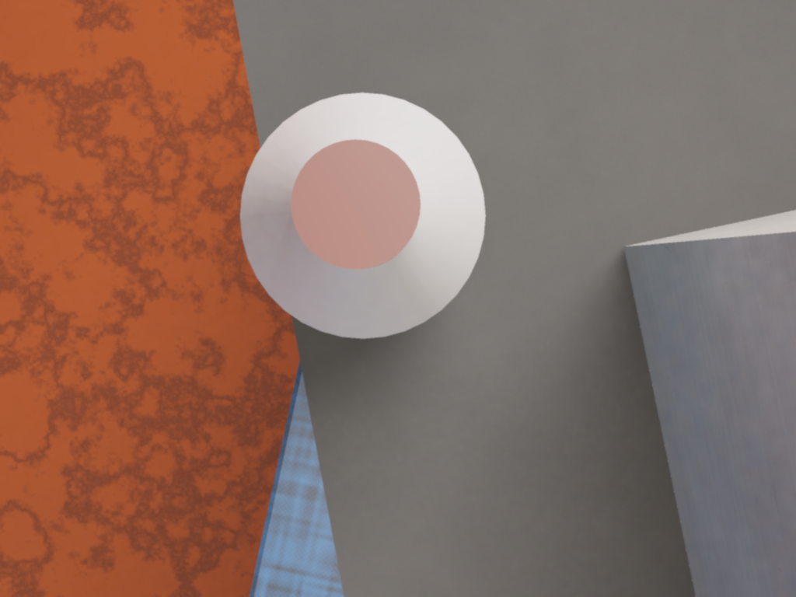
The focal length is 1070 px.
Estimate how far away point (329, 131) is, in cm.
28.2
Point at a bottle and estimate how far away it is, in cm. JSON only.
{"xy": [362, 215], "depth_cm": 24.6}
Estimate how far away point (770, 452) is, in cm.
30.2
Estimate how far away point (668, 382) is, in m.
0.408
